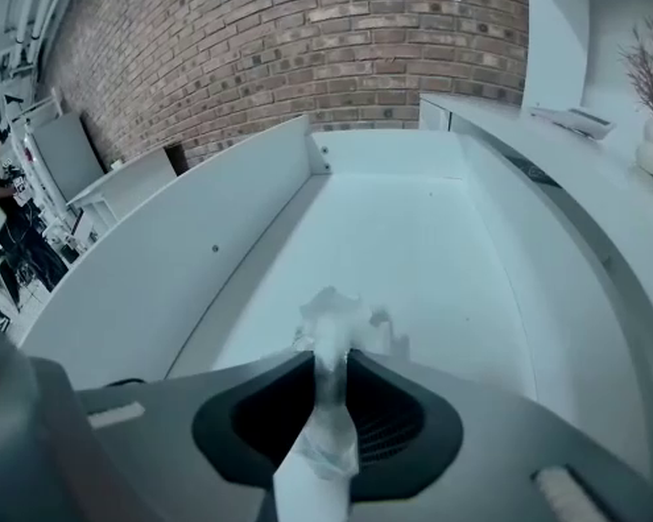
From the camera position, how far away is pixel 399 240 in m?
0.21

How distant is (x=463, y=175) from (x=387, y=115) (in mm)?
599

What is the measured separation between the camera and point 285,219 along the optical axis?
27.9 centimetres

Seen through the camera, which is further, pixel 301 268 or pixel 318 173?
pixel 318 173

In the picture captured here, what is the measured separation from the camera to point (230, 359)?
0.473 feet

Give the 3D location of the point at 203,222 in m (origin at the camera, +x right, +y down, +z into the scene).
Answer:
(-0.116, -0.036, 0.170)

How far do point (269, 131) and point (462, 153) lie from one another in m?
0.30

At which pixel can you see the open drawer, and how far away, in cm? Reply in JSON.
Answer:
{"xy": [438, 230], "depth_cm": 21.2}

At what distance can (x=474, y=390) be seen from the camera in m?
0.10

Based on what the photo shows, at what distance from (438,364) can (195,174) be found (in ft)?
0.81

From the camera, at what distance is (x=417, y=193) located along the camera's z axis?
27.7 cm

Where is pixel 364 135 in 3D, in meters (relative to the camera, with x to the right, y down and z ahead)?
(0.065, -0.218, 0.306)

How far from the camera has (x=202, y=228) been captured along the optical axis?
17.0 cm

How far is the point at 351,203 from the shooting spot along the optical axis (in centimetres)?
28.1

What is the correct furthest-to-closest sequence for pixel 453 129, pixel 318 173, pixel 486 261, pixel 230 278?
1. pixel 318 173
2. pixel 453 129
3. pixel 230 278
4. pixel 486 261

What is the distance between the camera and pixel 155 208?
0.12m

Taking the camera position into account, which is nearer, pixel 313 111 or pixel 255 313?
pixel 255 313

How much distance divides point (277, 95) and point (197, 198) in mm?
877
